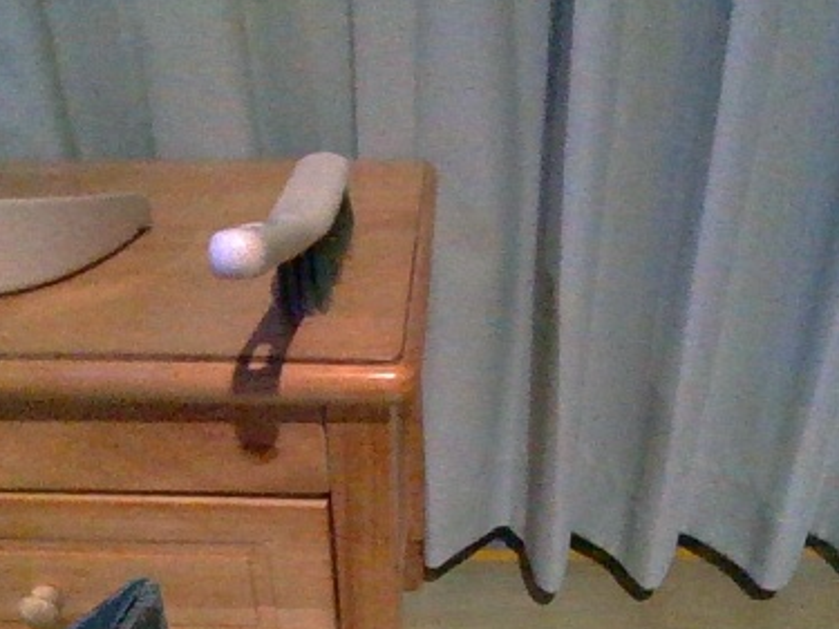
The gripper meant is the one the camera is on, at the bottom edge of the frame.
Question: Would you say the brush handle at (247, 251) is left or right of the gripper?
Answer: left

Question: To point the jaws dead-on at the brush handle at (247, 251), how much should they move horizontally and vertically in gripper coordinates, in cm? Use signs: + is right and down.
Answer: -10.3, 7.5

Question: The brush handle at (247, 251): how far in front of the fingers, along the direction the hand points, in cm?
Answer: 32.4

